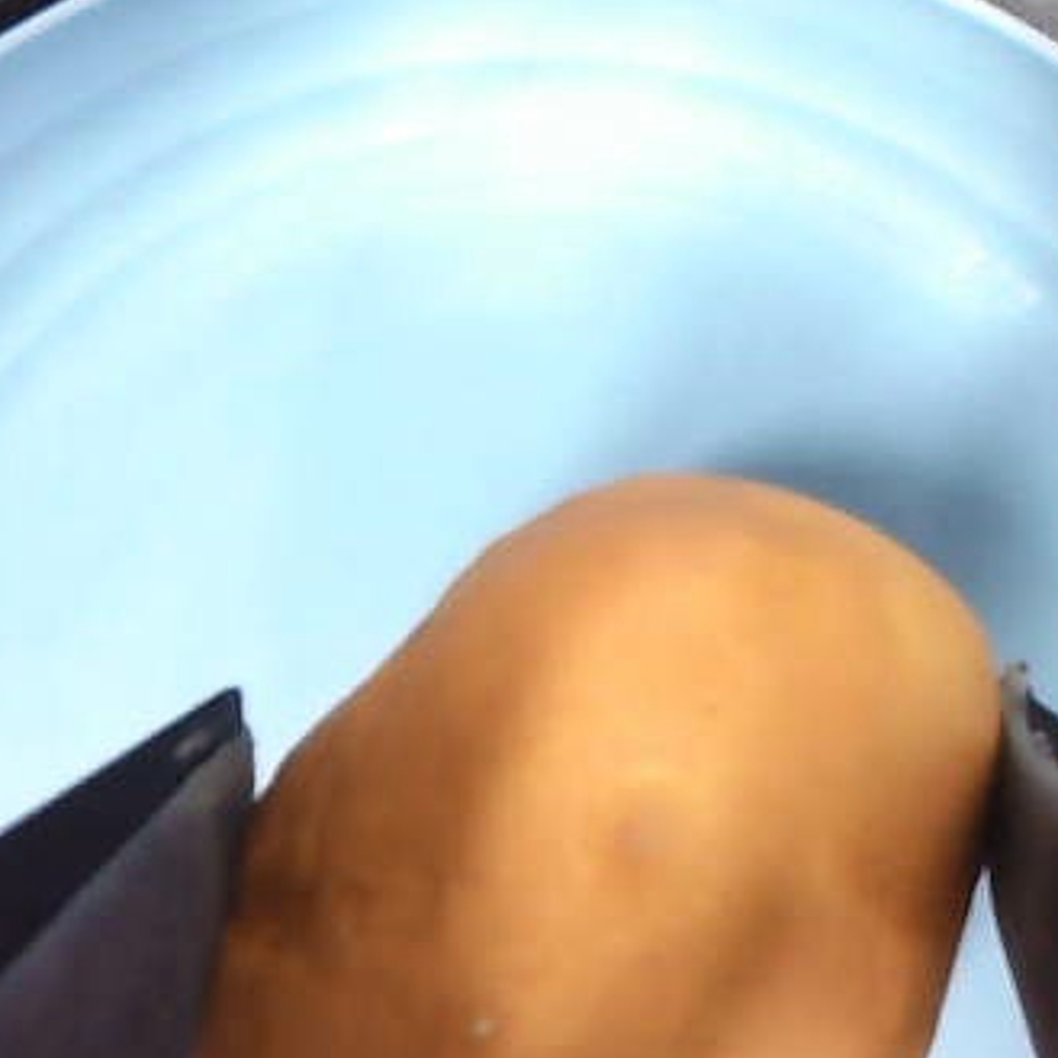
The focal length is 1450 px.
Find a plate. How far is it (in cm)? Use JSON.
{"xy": [377, 226], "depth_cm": 17.3}
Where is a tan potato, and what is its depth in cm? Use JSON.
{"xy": [635, 831], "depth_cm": 9.9}
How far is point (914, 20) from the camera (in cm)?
15.6
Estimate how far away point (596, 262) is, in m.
0.172
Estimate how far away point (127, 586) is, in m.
0.170
